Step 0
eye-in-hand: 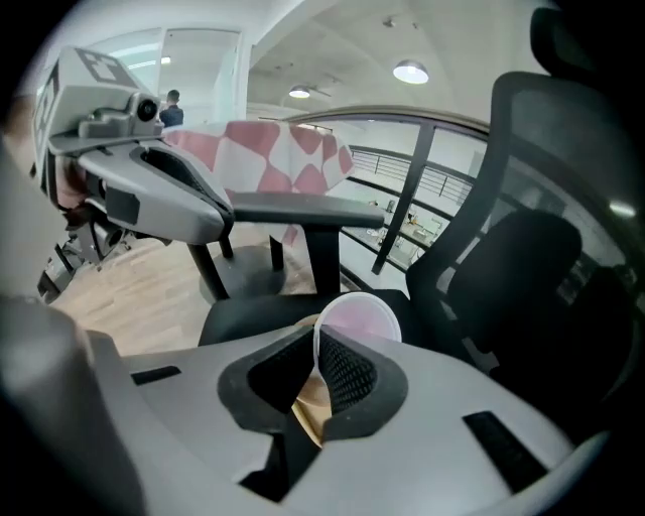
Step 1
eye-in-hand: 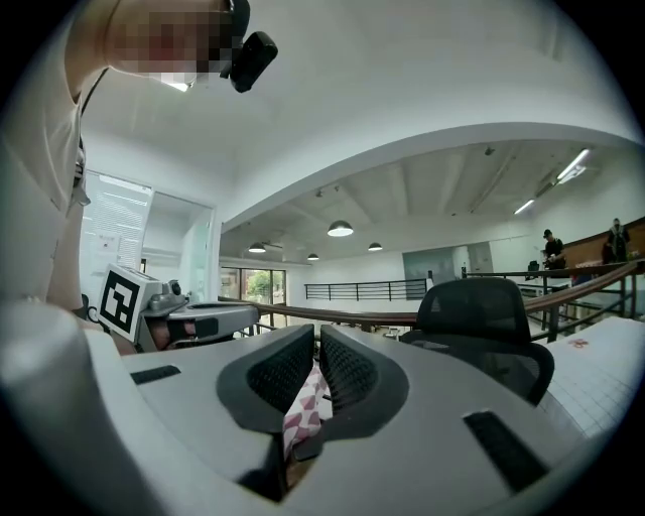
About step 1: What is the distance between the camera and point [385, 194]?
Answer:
Depth: 402.3 cm.
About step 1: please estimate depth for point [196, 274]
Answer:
Estimated at 209.5 cm.
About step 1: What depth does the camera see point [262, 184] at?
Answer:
Maybe 168.0 cm.
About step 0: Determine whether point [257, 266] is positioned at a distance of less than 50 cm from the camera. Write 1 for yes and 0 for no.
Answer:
0
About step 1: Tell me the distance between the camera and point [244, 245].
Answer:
512.5 cm from the camera.
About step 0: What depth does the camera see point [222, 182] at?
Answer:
About 20.1 cm from the camera.
